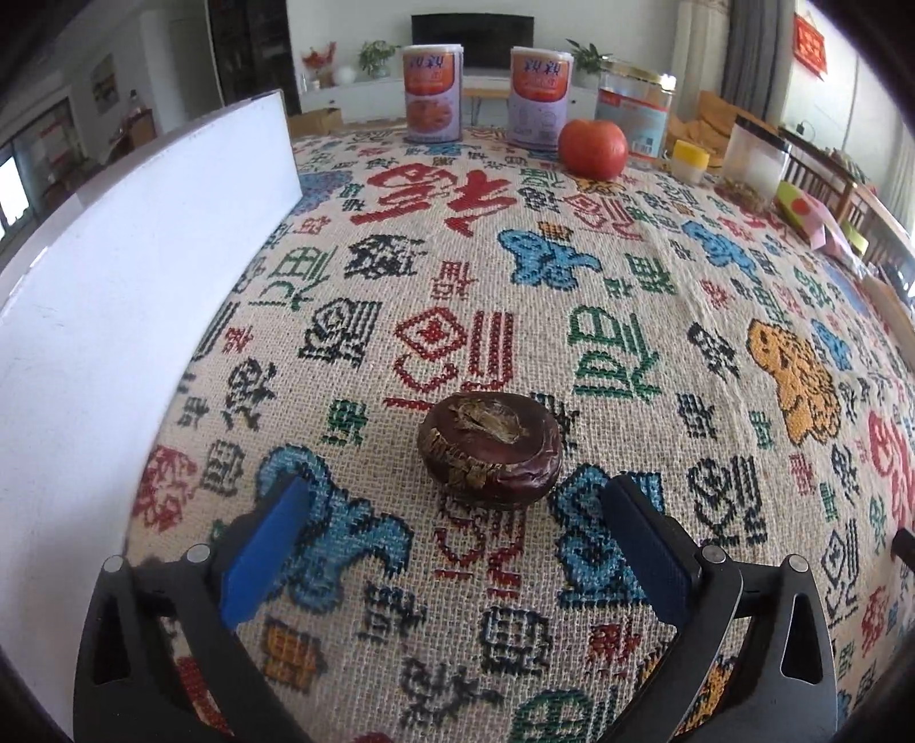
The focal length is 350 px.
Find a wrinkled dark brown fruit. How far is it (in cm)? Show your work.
Pixel: (493, 447)
Endpoints: (417, 442), (561, 456)
Size in pixels = √((561 - 417)² + (456 - 442)²) = 145 px
True size ≈ 4.2 cm
Distance = focal length · true size / size in pixels = 350 · 4.2 / 145 = 10.1 cm
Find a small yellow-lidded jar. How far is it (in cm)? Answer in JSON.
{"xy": [687, 161], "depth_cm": 28.6}
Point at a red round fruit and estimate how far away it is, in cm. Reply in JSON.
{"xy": [592, 148], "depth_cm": 24.3}
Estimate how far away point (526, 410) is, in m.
0.11
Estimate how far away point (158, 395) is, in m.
0.12
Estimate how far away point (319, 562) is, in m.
0.10
